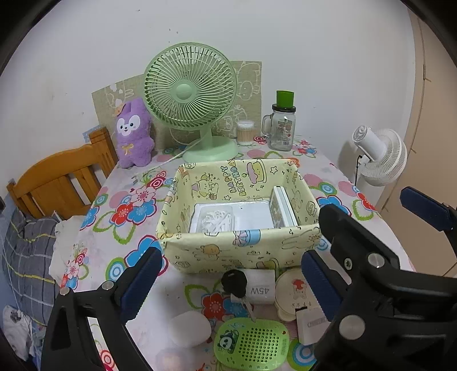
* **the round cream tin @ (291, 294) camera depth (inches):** 8
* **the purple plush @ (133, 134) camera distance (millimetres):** 441
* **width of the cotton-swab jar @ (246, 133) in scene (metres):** 0.06
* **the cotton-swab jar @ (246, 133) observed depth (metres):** 0.53
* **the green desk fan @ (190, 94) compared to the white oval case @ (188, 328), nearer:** white oval case
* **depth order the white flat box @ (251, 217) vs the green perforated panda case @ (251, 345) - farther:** white flat box
